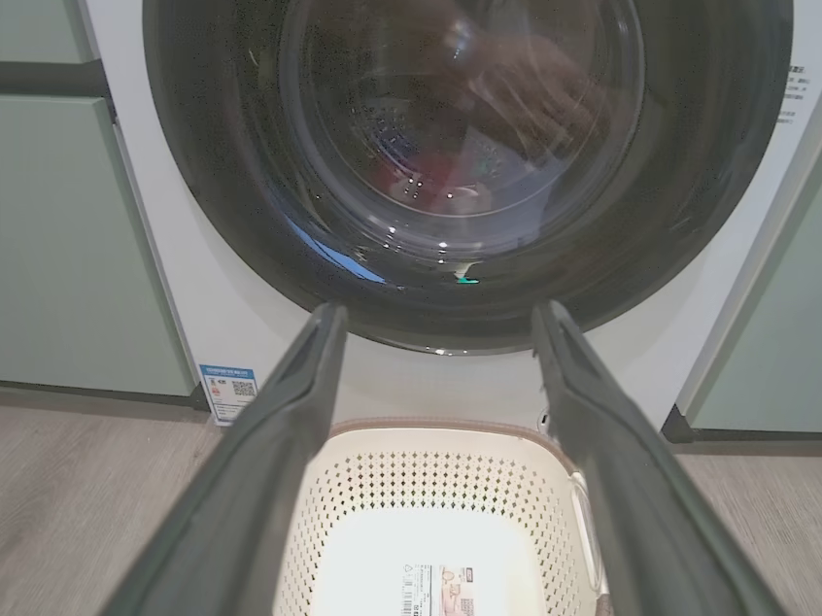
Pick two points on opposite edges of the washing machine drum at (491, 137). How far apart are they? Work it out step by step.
Actual size: about 47.9 cm
Edges: (166, 137), (769, 137)
Size in pixels = 769 - 166 = 603 px
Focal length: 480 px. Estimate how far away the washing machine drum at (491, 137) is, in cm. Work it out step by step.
Depth = focal length * actual size / size in pixels = 480 * 47.9 / 603 = 38.1 cm
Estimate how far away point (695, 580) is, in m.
0.052
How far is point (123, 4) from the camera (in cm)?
36.1
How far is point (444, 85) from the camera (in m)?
0.416
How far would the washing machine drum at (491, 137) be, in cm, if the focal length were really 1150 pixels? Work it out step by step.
Depth = focal length * actual size / size in pixels = 1150 * 47.9 / 603 = 91.4 cm
